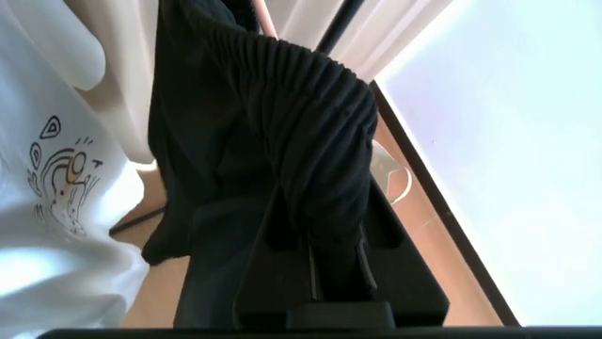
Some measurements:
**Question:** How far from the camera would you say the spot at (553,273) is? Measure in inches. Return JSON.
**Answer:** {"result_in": 48.4}

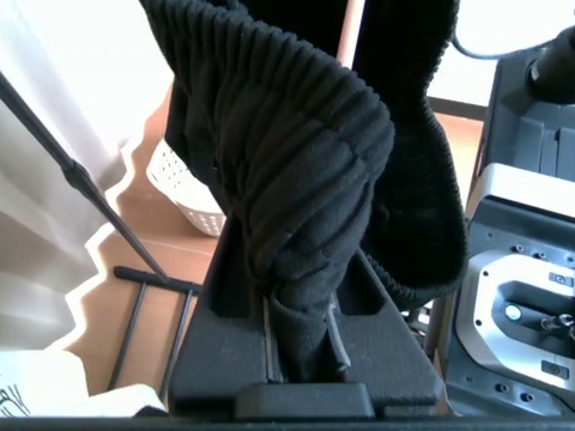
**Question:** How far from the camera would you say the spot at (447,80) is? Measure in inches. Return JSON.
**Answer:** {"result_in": 61.9}

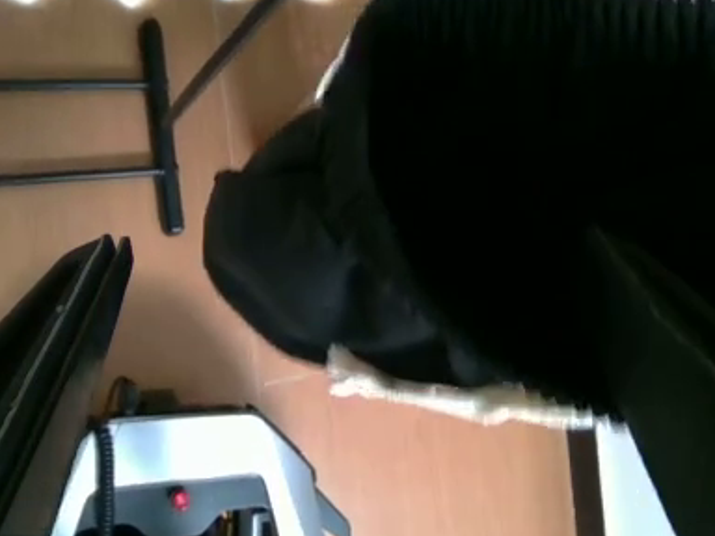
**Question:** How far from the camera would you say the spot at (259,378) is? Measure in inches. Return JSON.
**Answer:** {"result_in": 48.5}

